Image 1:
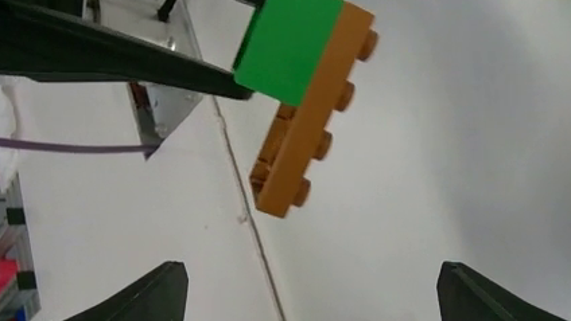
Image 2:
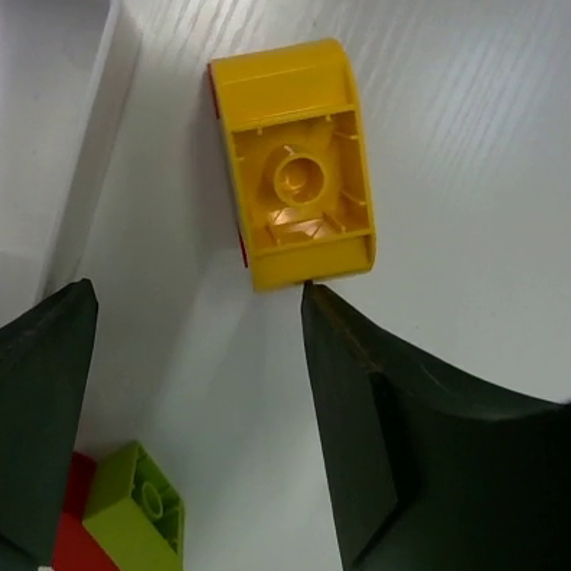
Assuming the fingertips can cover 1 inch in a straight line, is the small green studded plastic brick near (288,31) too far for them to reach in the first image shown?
yes
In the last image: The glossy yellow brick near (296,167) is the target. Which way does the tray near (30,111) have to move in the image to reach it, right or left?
right
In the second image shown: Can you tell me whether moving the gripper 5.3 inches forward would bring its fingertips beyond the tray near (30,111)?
yes
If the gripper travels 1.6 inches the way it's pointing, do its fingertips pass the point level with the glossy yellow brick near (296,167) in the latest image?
yes
